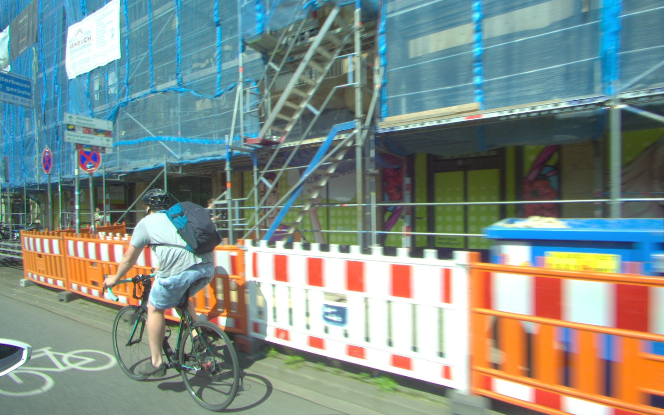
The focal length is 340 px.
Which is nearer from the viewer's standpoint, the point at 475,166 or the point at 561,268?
the point at 561,268

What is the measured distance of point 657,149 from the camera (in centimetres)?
563

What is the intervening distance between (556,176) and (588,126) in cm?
212

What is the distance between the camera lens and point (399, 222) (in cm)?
801

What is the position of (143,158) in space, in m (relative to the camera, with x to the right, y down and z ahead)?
(-5.40, -1.53, 9.71)

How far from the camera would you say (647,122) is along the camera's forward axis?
14.6ft

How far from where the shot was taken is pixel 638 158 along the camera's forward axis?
5.76 meters

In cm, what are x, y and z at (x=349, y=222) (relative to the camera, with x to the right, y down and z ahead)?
(43, 23, 872)

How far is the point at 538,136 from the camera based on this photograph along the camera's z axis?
4764mm

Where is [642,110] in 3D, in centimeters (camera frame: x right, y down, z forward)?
(376, -120, 411)

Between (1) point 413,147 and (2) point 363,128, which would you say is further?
(1) point 413,147

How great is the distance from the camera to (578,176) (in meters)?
6.05

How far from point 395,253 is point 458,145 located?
327 centimetres

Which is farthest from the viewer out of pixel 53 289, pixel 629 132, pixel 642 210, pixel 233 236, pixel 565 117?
pixel 53 289

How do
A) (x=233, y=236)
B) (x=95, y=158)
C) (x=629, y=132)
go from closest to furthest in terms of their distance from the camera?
(x=233, y=236) < (x=629, y=132) < (x=95, y=158)

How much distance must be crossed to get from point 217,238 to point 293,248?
283 inches

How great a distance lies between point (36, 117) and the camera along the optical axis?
13.8 m

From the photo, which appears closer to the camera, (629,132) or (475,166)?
(629,132)

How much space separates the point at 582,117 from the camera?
4.42 m

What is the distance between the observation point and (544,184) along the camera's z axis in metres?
6.47

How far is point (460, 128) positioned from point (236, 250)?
4060 mm

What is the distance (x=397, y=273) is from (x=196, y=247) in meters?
5.53

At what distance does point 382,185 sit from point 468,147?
2885 mm
